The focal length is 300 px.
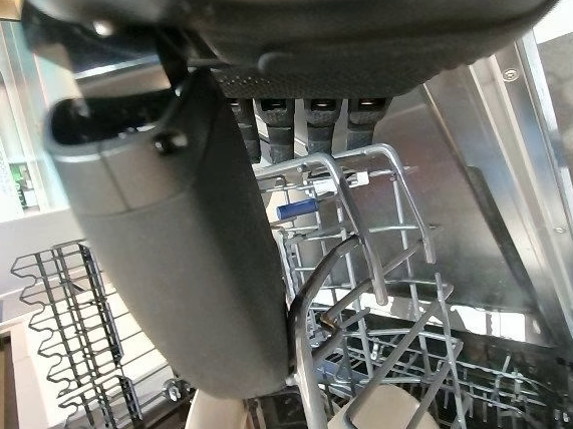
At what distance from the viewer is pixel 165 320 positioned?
7.8 cm

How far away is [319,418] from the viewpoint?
3.78 inches

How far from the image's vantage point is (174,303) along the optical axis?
7.1 centimetres

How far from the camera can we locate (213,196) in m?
0.06

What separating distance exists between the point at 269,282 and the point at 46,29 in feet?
0.22

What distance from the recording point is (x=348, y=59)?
0.224ft

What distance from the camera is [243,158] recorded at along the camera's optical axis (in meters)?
0.07

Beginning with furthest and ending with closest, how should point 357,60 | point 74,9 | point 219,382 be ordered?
point 219,382 → point 357,60 → point 74,9

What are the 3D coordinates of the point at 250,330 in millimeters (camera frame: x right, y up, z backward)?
(-9, -30, -77)

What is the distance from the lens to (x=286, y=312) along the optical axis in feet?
0.32

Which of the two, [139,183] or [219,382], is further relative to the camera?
[219,382]

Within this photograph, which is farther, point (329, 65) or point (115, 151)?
point (329, 65)

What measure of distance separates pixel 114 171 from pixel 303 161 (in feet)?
0.40

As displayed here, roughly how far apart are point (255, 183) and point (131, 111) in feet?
0.12

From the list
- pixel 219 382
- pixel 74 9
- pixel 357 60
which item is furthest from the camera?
pixel 219 382

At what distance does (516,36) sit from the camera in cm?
6.4

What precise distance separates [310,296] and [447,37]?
8.1cm

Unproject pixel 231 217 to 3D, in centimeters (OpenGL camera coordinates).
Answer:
(-1.2, -0.1, -6.7)

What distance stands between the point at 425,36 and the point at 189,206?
57mm

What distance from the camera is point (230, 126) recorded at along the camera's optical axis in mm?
68

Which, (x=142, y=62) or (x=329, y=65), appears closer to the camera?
(x=142, y=62)

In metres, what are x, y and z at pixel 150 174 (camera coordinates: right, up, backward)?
(-0.023, 0.007, -0.052)
